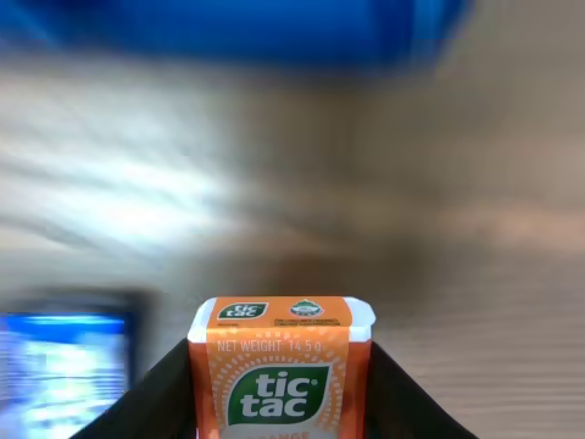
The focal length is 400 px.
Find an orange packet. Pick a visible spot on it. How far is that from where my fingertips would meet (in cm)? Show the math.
Where the fingertips would meet: pixel (272, 366), depth ~ 9.6 cm
Orange packet: pixel (278, 348), depth ~ 7.5 cm
Forward = object depth - fingertip depth = 7.5 - 9.6 = -2.1 cm
Right of the fingertips ~ 0.1 cm
Down from the fingertips ~ -1.1 cm
Distance = sqrt(forward**2 + right**2 + down**2) = sqrt((-2.1)**2 + 0.1**2 + (-1.1)**2) = 2.4 cm
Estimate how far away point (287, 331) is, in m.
0.07
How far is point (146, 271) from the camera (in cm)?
14.2
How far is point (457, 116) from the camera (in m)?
0.14
